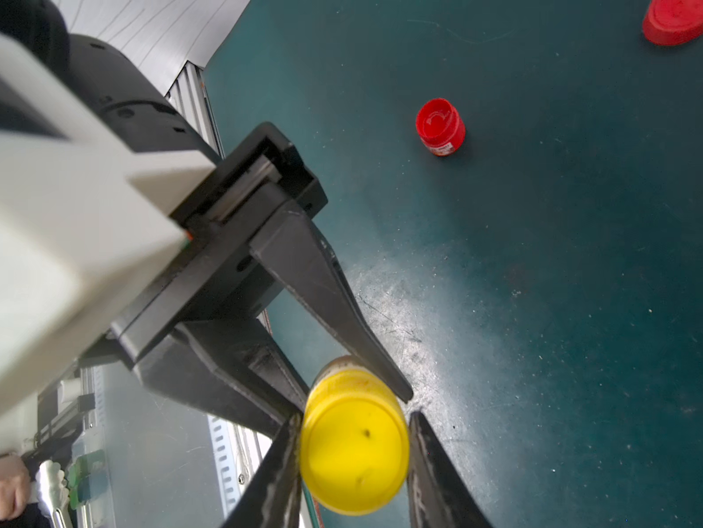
### How far is the fingertip position from the red paint jar at pixel column 439, row 123?
Approx. 218 millimeters

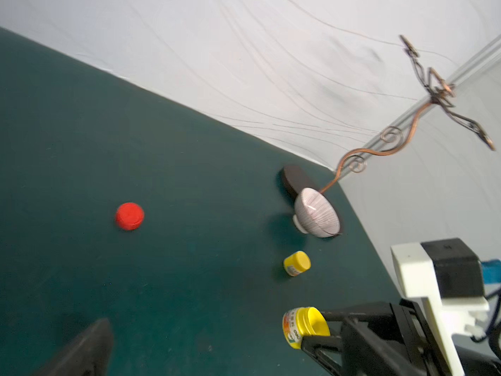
### How far is the fingertip position from the small yellow paint jar at pixel column 296, row 263?
Approx. 348 millimeters

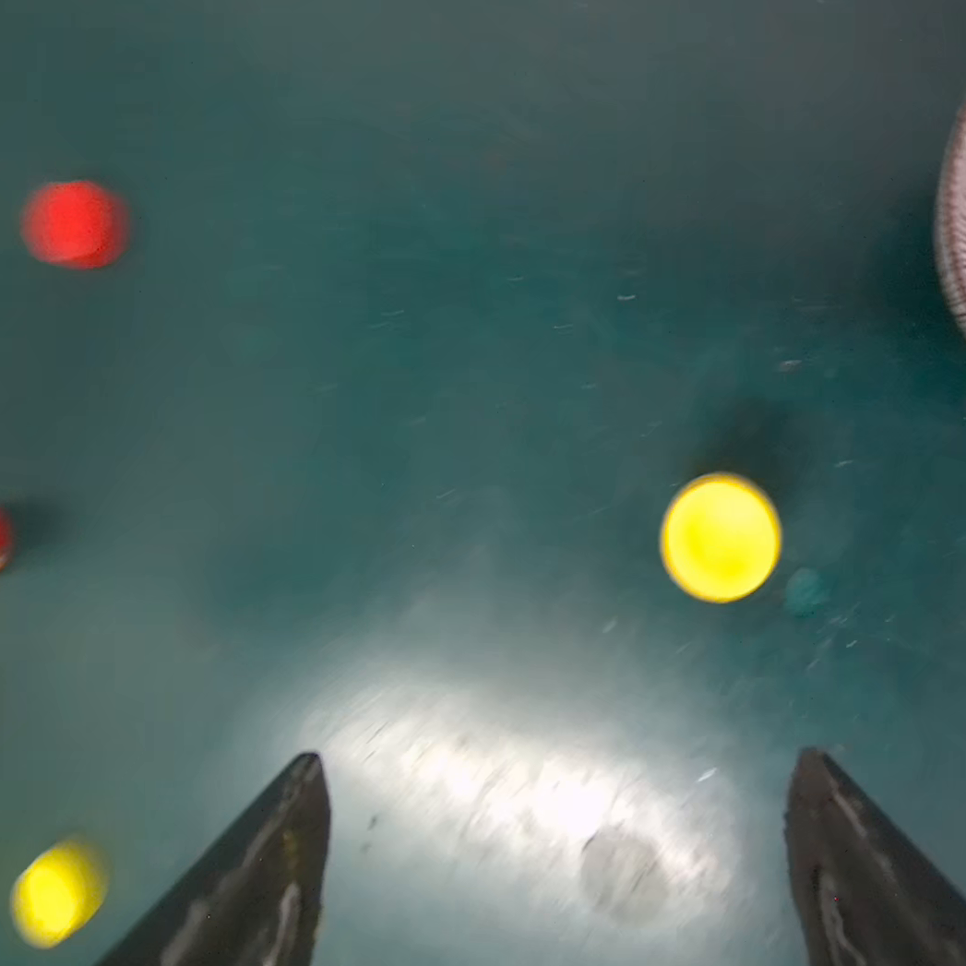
### How far is the fingertip position from the yellow lid at pixel column 722, row 527?
Approx. 105 millimeters

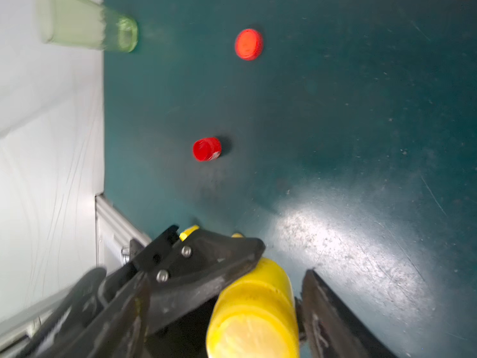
### How far is the fingertip position from the red lid at pixel column 248, row 44?
Approx. 265 millimeters

